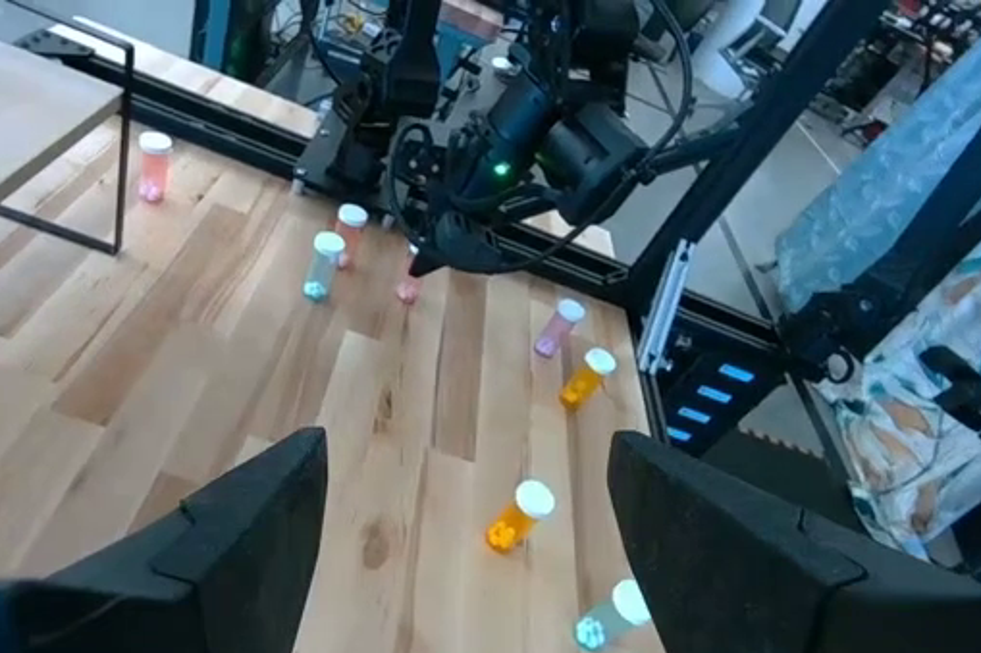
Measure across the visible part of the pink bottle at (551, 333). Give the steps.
Real span ~ 6.7 cm
Endpoints: (536, 352), (577, 303)
Span in the image = sqrt((577 - 536)**2 + (352 - 303)**2) = 64 px
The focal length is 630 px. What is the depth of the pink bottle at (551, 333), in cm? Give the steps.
Distance from the camera = focal length * real span / span in the image = 630 * 6.7 / 64 = 66.0 cm
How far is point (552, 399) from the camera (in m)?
0.602
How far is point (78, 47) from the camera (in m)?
0.702
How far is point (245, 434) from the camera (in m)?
0.456
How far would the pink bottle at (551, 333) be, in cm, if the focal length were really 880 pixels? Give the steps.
Distance from the camera = focal length * real span / span in the image = 880 * 6.7 / 64 = 92.1 cm
